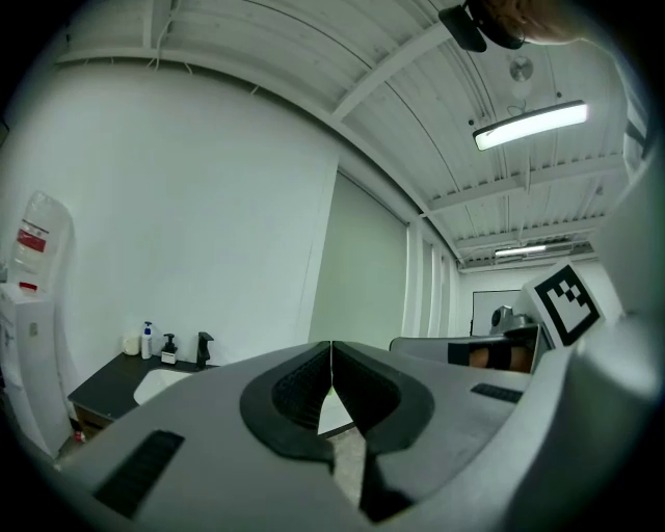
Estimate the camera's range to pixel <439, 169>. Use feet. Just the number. 4.9
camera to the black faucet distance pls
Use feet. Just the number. 1.8
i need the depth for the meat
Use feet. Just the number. Not in view
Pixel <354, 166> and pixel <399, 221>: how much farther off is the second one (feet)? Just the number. 2.0
